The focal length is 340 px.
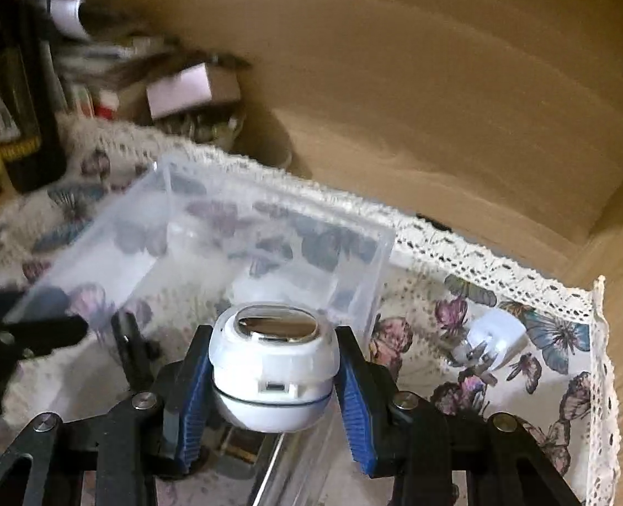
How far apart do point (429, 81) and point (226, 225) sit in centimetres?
23.0

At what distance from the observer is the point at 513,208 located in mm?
329

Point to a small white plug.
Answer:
(495, 335)

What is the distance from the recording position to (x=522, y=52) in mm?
226

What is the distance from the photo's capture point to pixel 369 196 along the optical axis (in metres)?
0.382

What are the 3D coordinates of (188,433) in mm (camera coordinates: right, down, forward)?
(-28, 43, 69)

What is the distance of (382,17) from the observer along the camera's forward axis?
25.1cm

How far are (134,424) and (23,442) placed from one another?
3.0 centimetres

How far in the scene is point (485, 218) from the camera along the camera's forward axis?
351 millimetres

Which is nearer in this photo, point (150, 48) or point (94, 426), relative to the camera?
point (94, 426)

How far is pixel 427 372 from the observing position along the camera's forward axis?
226mm

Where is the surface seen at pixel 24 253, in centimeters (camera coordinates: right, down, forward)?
(-24.1, 0.0, 21.4)

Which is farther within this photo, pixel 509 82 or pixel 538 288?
pixel 538 288

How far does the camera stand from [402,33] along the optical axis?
256 millimetres

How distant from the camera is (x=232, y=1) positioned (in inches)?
10.66

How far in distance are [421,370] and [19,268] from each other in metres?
0.326

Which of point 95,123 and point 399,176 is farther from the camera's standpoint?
point 399,176

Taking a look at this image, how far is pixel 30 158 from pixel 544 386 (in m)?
0.531

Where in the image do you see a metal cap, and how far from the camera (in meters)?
[278, 326], 0.107 meters
